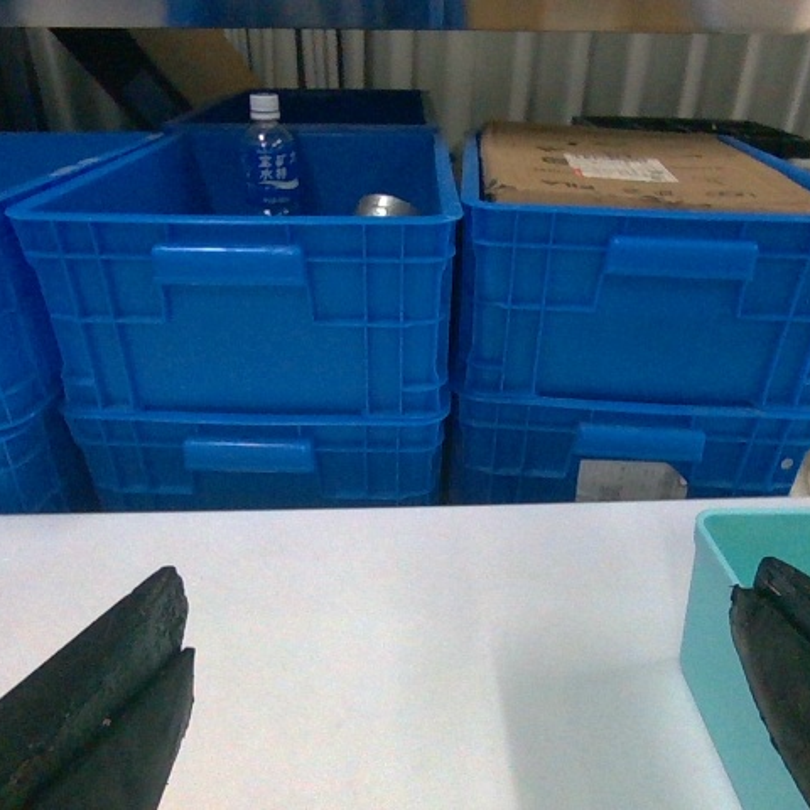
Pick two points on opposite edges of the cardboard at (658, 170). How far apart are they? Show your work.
Physical size ≈ 29.1 cm
Endpoints: (482, 161), (787, 177)
Size in pixels = √((787 - 482)² + (177 - 161)²) = 305 px
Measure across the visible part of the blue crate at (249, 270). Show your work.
Physical size ≈ 29.0 cm
Endpoints: (37, 270), (449, 270)
Size in pixels = 449 - 37 = 412 px
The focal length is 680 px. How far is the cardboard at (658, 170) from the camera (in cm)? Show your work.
Depth = focal length · physical size / size in pixels = 680 · 29.1 / 305 = 64.9 cm
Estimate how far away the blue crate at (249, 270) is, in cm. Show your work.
Depth = focal length · physical size / size in pixels = 680 · 29.0 / 412 = 47.9 cm
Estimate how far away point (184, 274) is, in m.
0.466
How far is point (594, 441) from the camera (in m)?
0.572
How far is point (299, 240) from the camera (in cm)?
46.3
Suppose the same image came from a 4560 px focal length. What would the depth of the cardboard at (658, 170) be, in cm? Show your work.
Depth = focal length · physical size / size in pixels = 4560 · 29.1 / 305 = 435.1 cm
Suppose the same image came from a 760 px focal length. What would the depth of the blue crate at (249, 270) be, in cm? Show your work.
Depth = focal length · physical size / size in pixels = 760 · 29.0 / 412 = 53.5 cm
